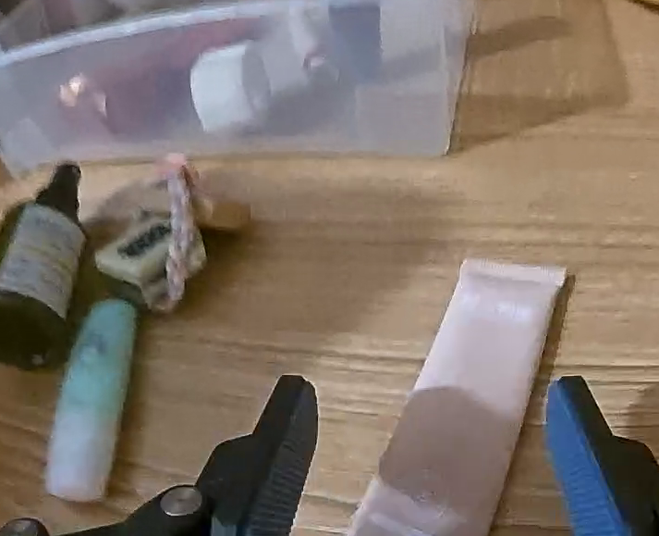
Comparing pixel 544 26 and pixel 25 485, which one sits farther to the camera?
pixel 544 26

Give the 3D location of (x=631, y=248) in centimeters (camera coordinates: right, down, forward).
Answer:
(10.0, -0.6, 17.1)

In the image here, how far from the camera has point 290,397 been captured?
0.108 meters

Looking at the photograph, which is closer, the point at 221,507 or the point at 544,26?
the point at 221,507

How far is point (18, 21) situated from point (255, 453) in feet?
1.007

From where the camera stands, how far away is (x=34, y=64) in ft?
0.758

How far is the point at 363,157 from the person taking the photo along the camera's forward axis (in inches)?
9.20

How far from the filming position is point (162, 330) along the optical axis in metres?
0.198

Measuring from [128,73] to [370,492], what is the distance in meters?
0.191

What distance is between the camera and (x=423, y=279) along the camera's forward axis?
7.25 inches

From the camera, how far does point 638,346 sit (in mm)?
148

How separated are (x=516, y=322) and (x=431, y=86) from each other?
0.304ft

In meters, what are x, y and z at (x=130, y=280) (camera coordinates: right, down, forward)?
(-0.068, 0.004, 0.187)

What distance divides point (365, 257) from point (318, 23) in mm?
83

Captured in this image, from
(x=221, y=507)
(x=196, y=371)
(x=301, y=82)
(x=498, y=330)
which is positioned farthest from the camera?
(x=301, y=82)

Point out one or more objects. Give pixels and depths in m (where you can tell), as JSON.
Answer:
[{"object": "braided cord", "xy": [180, 229]}, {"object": "dark green bottle", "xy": [31, 276], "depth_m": 0.181}, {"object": "mint-green stick", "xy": [94, 401], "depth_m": 0.167}, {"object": "pale pink tube", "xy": [447, 470], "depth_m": 0.131}, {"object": "clear plastic bin", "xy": [401, 100]}]

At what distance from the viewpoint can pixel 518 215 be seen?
0.193 metres

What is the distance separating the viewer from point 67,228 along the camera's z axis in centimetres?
20.5
